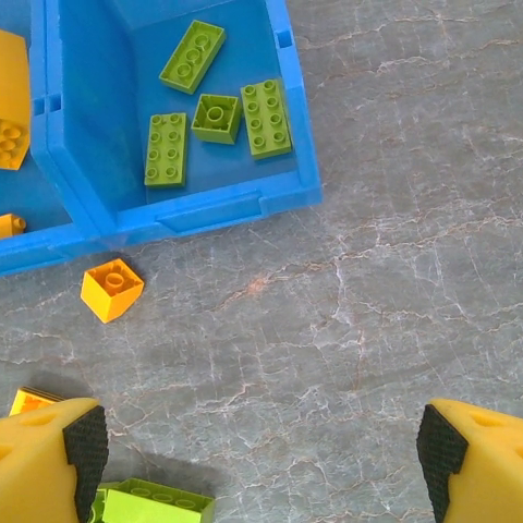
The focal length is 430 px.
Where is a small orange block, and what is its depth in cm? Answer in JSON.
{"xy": [111, 288], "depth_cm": 31.7}
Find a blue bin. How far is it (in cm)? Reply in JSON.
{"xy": [99, 51], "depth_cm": 31.4}
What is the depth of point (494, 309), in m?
0.287
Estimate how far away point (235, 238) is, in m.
0.333
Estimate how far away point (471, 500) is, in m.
0.072
